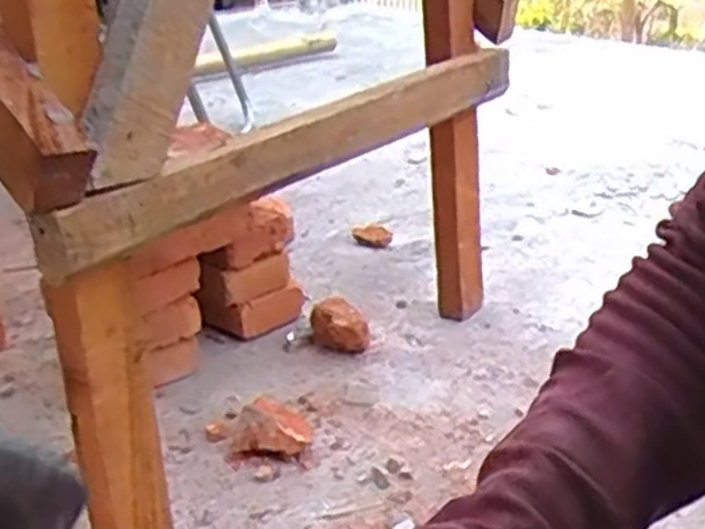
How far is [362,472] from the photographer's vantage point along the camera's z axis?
86.9 centimetres

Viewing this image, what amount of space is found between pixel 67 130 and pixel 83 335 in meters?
0.16

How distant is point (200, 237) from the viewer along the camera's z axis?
1.00 meters

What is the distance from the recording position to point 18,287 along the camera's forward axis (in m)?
1.32

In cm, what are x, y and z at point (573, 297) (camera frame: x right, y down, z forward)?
(29.2, 4.3, 117.7)

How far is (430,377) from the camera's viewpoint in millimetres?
1031

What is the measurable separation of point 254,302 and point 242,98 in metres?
1.30

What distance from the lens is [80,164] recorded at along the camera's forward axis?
0.58 m

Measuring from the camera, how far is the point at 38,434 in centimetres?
94.8

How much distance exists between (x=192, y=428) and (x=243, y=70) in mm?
1662

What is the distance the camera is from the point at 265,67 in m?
2.57

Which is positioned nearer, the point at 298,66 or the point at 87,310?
the point at 87,310

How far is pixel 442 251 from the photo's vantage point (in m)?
1.14

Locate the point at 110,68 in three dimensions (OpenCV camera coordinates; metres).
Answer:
(-0.168, -0.136, 0.618)

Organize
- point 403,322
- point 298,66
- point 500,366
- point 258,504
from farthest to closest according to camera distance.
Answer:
point 298,66 → point 403,322 → point 500,366 → point 258,504

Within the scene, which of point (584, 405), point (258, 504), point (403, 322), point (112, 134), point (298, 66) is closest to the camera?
point (584, 405)

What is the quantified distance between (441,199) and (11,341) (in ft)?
1.91

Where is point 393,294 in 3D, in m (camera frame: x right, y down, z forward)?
(0.058, 0.043, 1.266)

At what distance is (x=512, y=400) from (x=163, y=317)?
0.40 m

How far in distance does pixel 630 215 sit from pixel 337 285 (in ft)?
1.66

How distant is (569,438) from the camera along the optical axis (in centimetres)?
35.4

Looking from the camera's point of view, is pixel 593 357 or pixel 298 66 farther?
pixel 298 66

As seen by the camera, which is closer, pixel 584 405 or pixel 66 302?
pixel 584 405
